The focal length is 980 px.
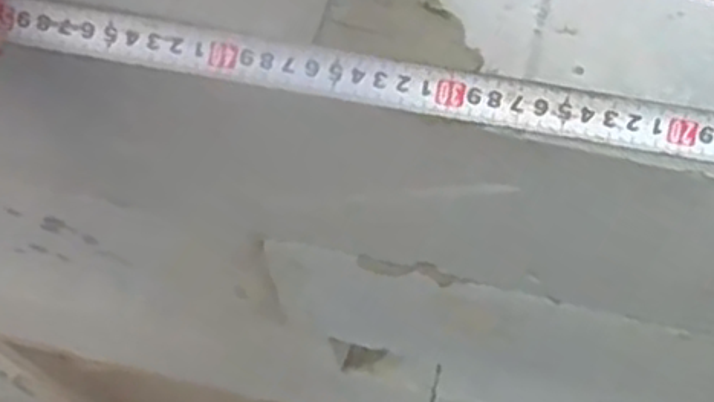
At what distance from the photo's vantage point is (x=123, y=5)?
0.424 m

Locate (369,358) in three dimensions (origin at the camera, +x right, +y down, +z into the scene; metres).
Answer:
(0.013, 0.148, 0.934)

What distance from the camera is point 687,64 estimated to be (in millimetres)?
461

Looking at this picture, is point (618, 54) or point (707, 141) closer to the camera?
point (707, 141)

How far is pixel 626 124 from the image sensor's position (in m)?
0.411

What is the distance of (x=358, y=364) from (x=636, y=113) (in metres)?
0.573

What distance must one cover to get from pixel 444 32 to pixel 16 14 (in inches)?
7.57

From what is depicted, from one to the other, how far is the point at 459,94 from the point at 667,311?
0.798 feet

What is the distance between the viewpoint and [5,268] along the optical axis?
3.366ft

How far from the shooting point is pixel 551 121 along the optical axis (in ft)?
1.358

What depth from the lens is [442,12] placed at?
0.474 meters

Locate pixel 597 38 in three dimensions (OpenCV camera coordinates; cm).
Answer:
(11.7, -7.9, 47.0)

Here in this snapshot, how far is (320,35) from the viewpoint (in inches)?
18.21

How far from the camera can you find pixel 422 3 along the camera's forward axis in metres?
0.476

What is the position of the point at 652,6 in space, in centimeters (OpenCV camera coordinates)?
(14.6, -9.6, 47.4)

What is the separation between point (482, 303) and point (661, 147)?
260 mm

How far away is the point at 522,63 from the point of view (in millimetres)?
463

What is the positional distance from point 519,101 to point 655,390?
0.472 meters
